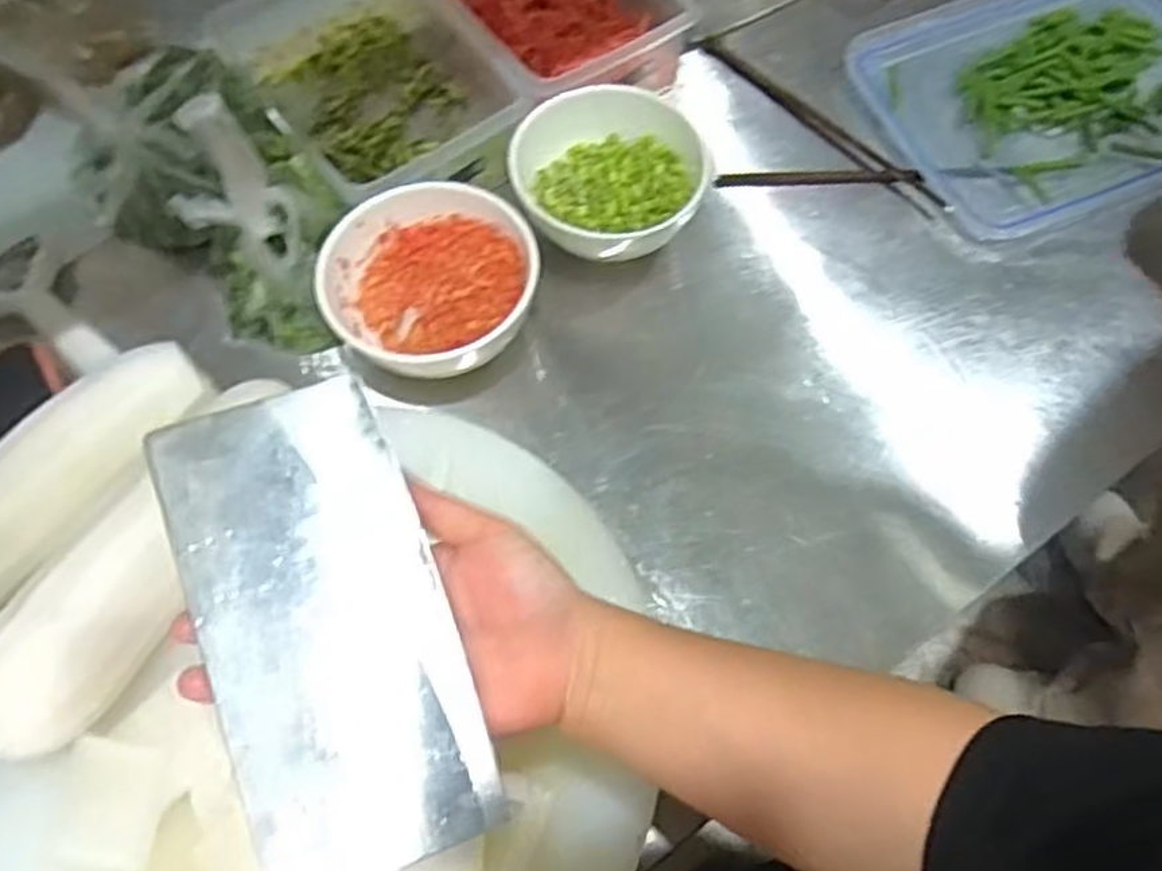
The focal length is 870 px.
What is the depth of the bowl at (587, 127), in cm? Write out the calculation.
Edges: (507, 173), (714, 173)
True size ≈ 14.9 cm
Size in the image = 714 - 507 = 207 px
Distance = focal length × true size / size in the image = 870 × 14.9 / 207 = 62.6 cm
